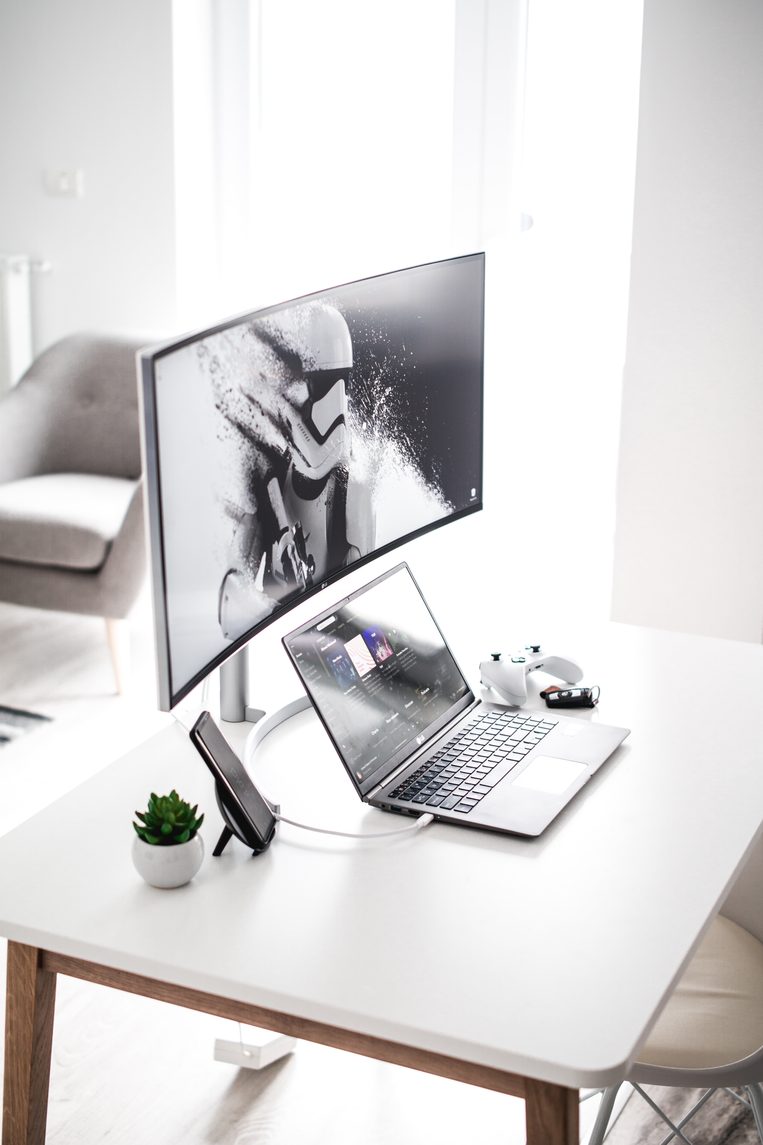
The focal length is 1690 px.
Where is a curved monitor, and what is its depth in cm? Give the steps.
Pixel: (304, 450)
Opposite edges: (153, 611), (483, 258)
Size in the image = sqrt((483 - 153)**2 + (611 - 258)**2) = 483 px
Real size ~ 55.9 cm
Depth = focal length * real size / size in the image = 1690 * 55.9 / 483 = 195.6 cm
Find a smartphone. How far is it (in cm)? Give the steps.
Pixel: (233, 784)
Opposite edges: (198, 718), (267, 845)
Size in the image = sqrt((267 - 198)**2 + (845 - 718)**2) = 145 px
Real size ~ 15.4 cm
Depth = focal length * real size / size in the image = 1690 * 15.4 / 145 = 179.5 cm
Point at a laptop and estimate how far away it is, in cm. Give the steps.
Pixel: (434, 717)
Opposite edges: (300, 627), (561, 806)
Size in the image = sqrt((561 - 300)**2 + (806 - 627)**2) = 316 px
Real size ~ 37.5 cm
Depth = focal length * real size / size in the image = 1690 * 37.5 / 316 = 200.6 cm
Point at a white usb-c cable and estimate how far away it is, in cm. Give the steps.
Pixel: (371, 836)
Opposite edges: (276, 818), (430, 822)
Size in the image = sqrt((430 - 276)**2 + (822 - 818)**2) = 154 px
Real size ~ 17.0 cm
Depth = focal length * real size / size in the image = 1690 * 17.0 / 154 = 186.6 cm
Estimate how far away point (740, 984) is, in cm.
213.4
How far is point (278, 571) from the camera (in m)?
1.942
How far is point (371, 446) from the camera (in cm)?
211.3
